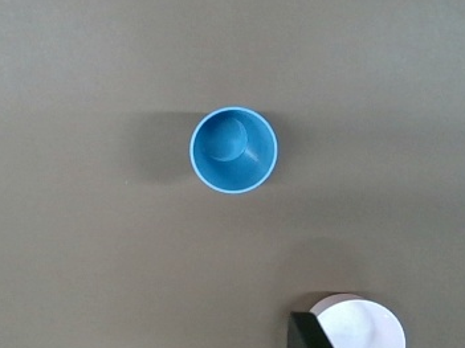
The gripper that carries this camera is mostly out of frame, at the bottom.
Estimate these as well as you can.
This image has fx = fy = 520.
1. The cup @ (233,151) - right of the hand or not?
yes
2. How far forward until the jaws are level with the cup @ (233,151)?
0.431 m
